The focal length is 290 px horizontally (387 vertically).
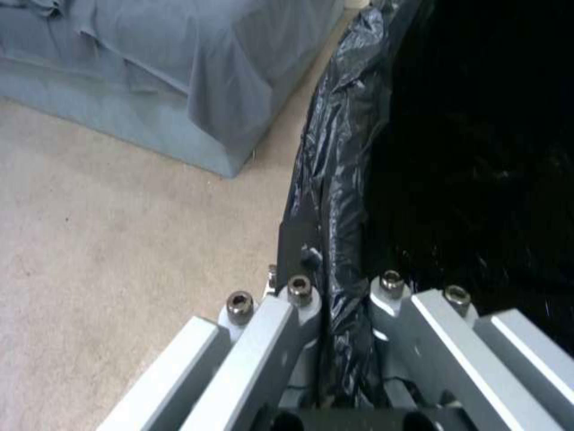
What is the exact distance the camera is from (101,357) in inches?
20.79

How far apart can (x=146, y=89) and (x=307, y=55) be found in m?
0.41

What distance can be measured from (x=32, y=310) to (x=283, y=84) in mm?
664

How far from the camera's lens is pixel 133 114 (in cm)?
74.6

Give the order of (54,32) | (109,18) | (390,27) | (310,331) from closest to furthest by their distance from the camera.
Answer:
(310,331)
(390,27)
(109,18)
(54,32)

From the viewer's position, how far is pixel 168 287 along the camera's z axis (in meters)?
0.58

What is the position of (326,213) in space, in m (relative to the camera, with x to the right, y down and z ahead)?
(0.015, -0.002, 0.115)

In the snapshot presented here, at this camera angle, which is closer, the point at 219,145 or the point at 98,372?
the point at 98,372

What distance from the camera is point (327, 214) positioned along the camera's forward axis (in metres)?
0.11

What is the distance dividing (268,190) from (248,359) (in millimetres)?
611

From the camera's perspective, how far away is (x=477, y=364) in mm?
67

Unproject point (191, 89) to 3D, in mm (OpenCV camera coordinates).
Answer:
(-175, -177, 532)

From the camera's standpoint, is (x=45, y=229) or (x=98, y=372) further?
(x=45, y=229)

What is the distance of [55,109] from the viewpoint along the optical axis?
993mm

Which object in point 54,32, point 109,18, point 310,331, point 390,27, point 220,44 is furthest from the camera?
point 54,32

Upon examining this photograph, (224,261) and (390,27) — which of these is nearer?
(390,27)

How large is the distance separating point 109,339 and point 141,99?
40.2 cm

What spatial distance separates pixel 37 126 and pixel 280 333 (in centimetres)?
132.1

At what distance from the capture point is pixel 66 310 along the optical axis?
0.59 metres

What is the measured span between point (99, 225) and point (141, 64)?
32.2 cm

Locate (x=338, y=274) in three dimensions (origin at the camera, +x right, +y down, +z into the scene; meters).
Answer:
(0.018, 0.015, 0.104)

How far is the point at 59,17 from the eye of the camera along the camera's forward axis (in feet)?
2.08

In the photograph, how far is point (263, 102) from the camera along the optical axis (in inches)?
22.80
